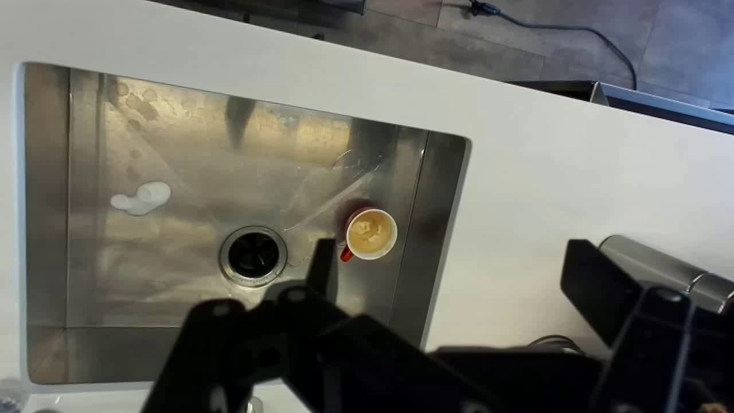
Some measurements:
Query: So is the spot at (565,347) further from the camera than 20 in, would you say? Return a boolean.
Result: True
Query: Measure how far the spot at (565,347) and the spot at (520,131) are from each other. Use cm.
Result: 45.9
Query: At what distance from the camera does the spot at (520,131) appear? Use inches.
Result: 26.5
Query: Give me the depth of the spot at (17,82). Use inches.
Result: 18.2
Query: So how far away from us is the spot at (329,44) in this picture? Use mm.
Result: 553
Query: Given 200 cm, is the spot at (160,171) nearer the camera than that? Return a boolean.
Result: True
